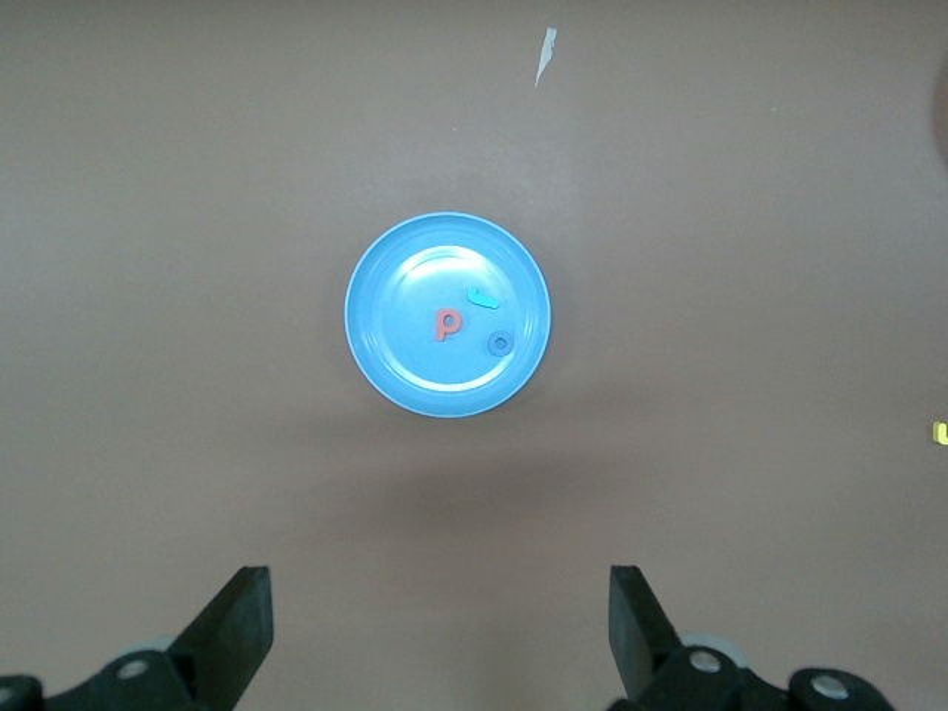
- How far away is the blue plate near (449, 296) from the hand's fingertips in cm? Just the number.
= 42.3
